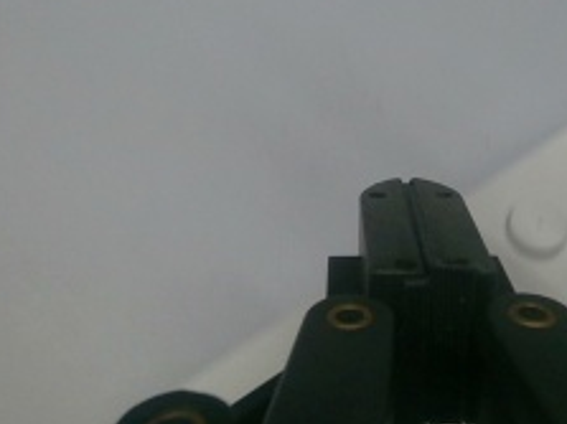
how far away is the surface at (288, 95) from the camera in this shot -> That's 19 centimeters.
how far away is the surface at (352, 49) from the camera in this shot -> That's 20 centimeters.
how far away is the round button at (537, 229) from the camera in this shot -> That's 13 centimeters.
